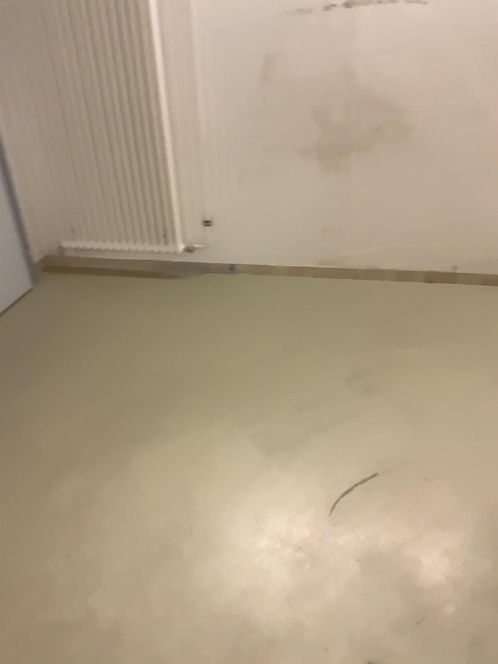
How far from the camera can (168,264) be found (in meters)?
3.25

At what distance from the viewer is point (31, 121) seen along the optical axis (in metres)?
2.85

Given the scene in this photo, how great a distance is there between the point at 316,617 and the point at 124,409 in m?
1.11

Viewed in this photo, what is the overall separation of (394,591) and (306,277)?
1906mm

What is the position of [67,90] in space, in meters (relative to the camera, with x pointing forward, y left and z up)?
(2.72, 0.89, 1.16)

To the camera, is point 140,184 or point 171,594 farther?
point 140,184

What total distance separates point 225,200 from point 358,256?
0.79 meters

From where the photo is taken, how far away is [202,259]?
3193mm

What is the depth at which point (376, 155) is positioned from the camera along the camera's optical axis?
2738 millimetres

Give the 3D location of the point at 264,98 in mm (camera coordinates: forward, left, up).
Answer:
(2676, -81, 1099)

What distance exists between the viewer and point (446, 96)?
8.35 ft

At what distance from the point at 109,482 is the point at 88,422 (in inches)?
13.5

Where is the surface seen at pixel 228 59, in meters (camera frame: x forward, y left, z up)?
(2.61, 0.09, 1.26)

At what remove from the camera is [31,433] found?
214 cm

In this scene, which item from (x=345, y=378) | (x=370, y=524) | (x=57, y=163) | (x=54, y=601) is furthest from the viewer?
(x=57, y=163)

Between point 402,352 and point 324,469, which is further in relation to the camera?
point 402,352

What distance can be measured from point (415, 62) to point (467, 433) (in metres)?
1.66

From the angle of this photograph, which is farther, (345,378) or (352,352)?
(352,352)

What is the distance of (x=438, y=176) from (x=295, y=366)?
1210mm

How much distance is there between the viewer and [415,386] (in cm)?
230

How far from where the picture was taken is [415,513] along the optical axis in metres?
1.76

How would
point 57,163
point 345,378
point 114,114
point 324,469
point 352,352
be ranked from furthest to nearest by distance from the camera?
1. point 57,163
2. point 114,114
3. point 352,352
4. point 345,378
5. point 324,469

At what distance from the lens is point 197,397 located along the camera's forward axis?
231 cm
